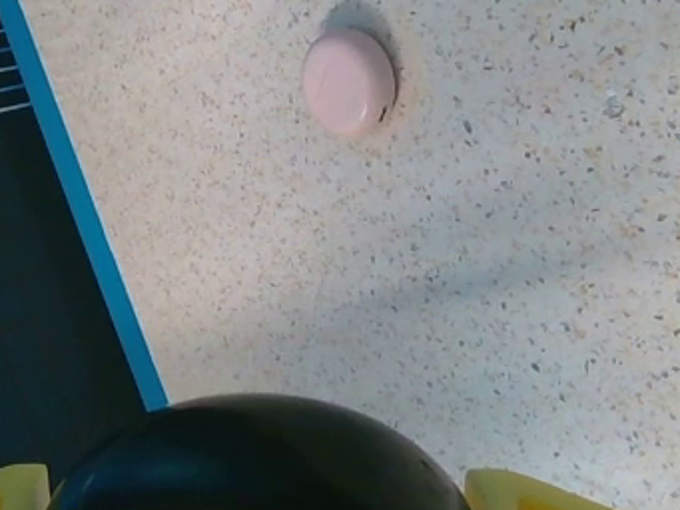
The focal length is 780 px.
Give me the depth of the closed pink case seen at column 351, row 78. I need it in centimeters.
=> 34.2
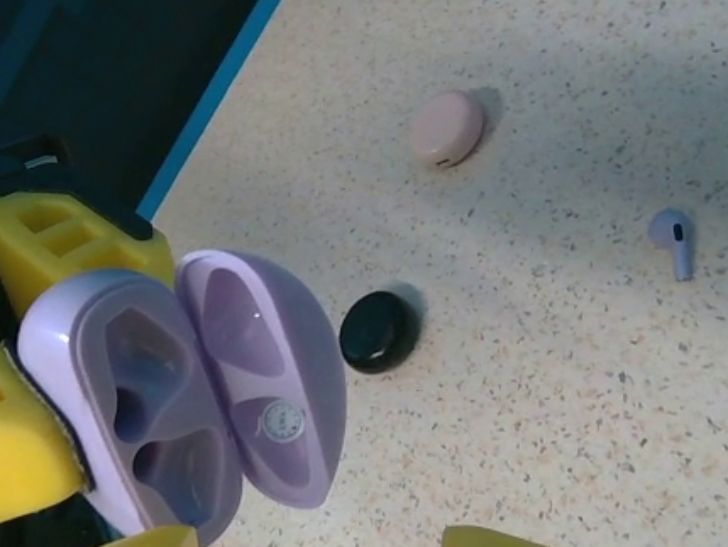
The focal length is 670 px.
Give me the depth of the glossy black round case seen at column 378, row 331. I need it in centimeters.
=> 37.2
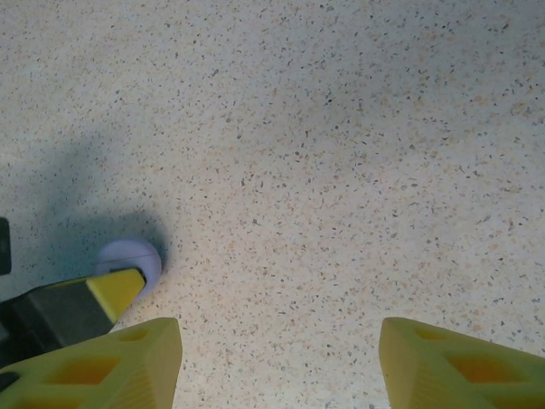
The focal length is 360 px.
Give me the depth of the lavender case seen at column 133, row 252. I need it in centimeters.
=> 27.6
